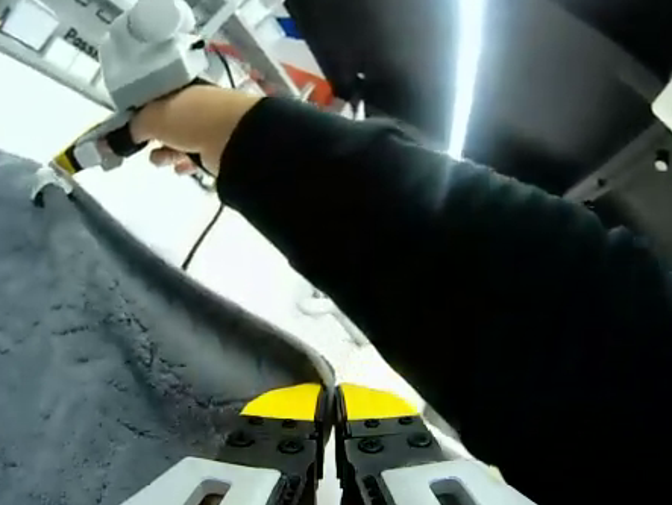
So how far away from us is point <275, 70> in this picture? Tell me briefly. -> The distance between the lens and point <275, 70> is 2.85 meters.
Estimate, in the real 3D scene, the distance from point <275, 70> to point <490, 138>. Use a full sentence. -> Measured point to point, point <275, 70> and point <490, 138> are 2.77 meters apart.
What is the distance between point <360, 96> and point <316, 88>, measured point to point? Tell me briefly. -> The estimated distance from point <316, 88> to point <360, 96> is 0.71 meters.
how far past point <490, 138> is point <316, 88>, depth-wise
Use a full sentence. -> The depth offset of point <316, 88> relative to point <490, 138> is 0.77 meters.
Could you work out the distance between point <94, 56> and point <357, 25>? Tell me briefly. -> The distance separating point <94, 56> and point <357, 25> is roughly 2.65 meters.
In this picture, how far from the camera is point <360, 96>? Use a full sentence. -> From where the picture was taken, point <360, 96> is about 4.62 meters away.
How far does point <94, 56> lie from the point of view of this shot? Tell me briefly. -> Point <94, 56> appears at a camera distance of 1.66 meters.
